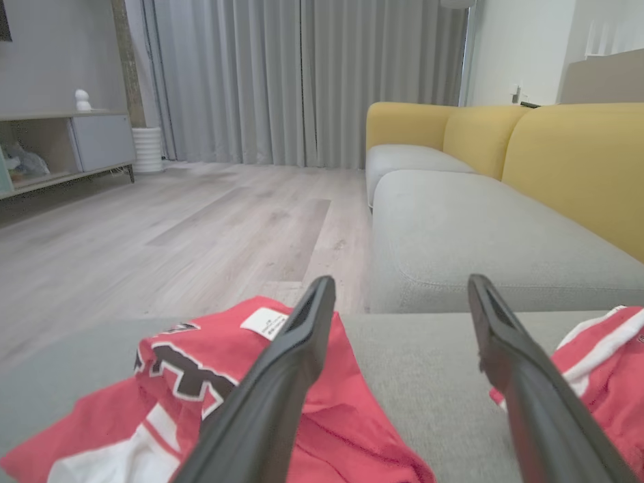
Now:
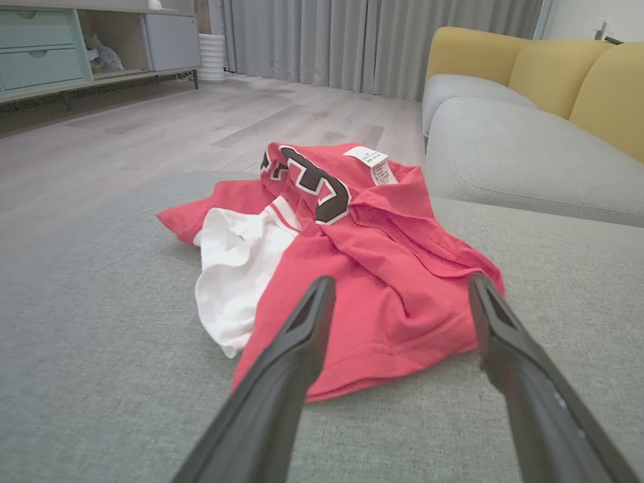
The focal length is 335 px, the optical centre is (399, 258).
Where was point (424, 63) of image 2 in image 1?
[363, 135]
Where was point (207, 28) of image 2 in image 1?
[141, 122]
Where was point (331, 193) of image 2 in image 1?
[217, 401]
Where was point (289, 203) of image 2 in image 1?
[169, 413]
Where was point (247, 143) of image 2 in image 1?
[185, 237]
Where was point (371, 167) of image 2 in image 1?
[272, 340]
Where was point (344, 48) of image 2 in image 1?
[284, 128]
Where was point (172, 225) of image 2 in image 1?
[18, 475]
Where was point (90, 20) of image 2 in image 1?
[11, 128]
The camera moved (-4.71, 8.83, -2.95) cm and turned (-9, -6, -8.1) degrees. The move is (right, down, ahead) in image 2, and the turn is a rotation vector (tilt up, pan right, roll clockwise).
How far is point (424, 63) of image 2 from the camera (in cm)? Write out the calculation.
Match in image 1: (363, 135)
Lens distortion: small
Without the rotation = (363, 135) rotated by (9, 6, 8.1) degrees = (420, 70)
Shift in y = 70 − 63 = 7 px, too small to triangulate
Estimated depth ≈ 325.1 cm
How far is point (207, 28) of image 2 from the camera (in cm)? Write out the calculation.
Match in image 1: (141, 122)
Lens distortion: too large to triangulate
Estimated depth ≈ 261.8 cm
